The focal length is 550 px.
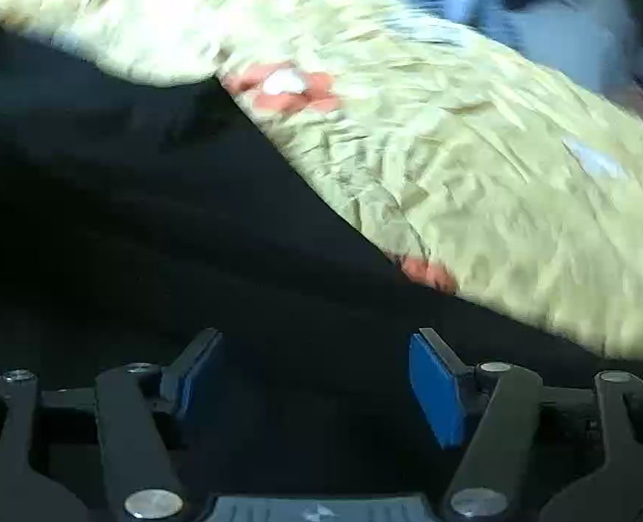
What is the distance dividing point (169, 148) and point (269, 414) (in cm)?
16.0

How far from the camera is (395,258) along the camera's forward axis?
29.7cm

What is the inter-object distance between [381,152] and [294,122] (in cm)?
6.5

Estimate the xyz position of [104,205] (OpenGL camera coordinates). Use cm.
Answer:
(-10.2, 2.5, -24.5)

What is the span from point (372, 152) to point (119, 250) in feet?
0.654

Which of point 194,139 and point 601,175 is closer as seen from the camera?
point 194,139

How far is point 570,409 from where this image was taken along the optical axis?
0.270ft

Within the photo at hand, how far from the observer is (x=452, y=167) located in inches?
15.01

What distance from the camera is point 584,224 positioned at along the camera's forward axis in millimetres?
365

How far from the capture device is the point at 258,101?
393 mm

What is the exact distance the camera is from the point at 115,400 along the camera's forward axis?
8.2cm

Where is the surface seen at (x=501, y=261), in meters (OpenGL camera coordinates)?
(0.106, -0.002, -0.314)

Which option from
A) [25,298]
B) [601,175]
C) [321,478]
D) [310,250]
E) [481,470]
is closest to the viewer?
[481,470]

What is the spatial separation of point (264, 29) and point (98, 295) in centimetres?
37.2

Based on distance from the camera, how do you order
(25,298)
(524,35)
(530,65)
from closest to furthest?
(25,298) → (530,65) → (524,35)

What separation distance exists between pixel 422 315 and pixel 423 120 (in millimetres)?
239

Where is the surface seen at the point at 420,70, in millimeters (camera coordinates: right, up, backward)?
(98, 186, -513)

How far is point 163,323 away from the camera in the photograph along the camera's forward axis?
0.221 metres

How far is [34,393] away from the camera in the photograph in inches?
3.15

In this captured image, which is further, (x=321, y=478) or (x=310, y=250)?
(x=310, y=250)

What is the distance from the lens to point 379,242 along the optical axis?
12.00 inches

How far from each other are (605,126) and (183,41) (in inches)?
17.15

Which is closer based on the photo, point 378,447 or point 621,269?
point 378,447
